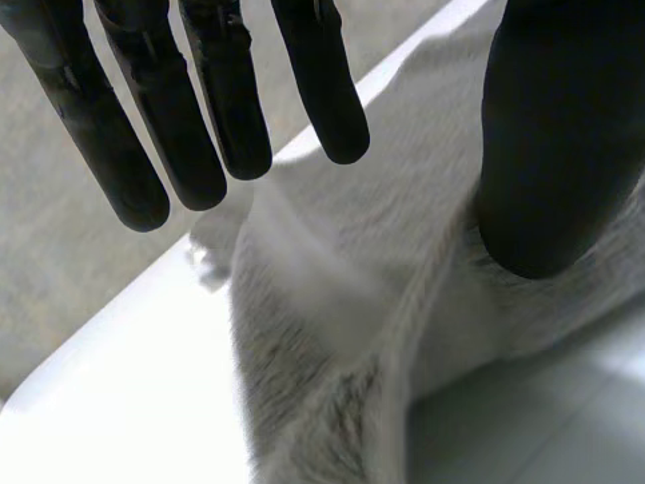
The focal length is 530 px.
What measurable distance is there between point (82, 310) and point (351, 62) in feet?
1.464

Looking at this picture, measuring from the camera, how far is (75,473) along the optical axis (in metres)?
0.308

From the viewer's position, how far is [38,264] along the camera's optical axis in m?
0.571

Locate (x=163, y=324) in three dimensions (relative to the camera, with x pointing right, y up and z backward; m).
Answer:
(-0.127, -0.066, -0.411)

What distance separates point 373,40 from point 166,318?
0.447m

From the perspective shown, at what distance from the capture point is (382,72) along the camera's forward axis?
2.034 ft

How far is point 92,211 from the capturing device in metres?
0.583

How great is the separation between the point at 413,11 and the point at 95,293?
0.529 metres

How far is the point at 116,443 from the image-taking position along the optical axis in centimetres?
30.6

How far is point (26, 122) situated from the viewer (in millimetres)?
545

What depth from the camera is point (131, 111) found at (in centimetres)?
58.1

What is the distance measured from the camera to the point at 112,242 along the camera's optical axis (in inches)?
23.47

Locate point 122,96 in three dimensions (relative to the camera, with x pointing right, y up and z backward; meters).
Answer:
(-0.223, 0.161, -0.573)

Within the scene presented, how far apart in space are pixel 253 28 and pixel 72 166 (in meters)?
0.261

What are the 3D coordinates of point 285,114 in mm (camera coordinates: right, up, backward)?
(-46, 156, -644)

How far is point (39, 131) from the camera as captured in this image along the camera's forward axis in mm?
551
